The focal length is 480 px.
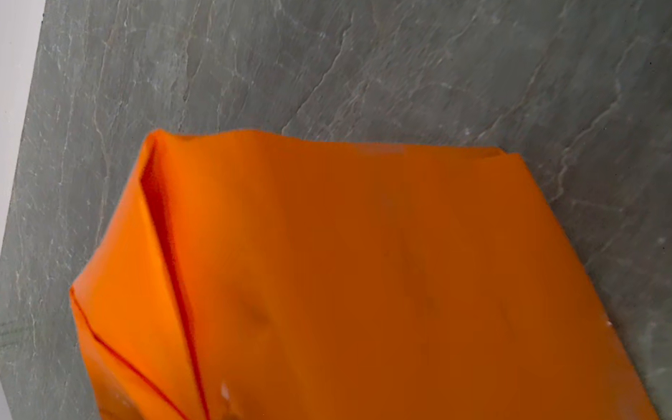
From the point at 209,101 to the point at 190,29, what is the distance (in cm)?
4.3

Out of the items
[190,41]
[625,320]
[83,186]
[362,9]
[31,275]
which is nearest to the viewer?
[625,320]

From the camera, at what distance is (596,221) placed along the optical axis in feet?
0.565

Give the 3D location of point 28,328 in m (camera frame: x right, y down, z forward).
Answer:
(-0.367, 0.133, 0.503)

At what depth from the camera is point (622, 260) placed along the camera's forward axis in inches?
6.65

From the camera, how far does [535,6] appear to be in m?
0.179

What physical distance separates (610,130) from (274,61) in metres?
0.140

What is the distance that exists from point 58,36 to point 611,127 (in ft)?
1.341

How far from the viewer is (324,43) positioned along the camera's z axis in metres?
0.226

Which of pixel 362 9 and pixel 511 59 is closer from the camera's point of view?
pixel 511 59

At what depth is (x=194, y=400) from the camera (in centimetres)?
8.3

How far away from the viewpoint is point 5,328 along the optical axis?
22.43 inches

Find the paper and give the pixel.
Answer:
[402,360]

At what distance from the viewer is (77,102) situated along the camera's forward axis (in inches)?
14.81

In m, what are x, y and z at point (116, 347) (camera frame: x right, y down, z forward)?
(-0.047, 0.028, 0.094)

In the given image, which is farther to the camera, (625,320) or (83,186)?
(83,186)

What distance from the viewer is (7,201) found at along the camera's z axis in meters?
0.540

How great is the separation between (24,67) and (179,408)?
0.500 m
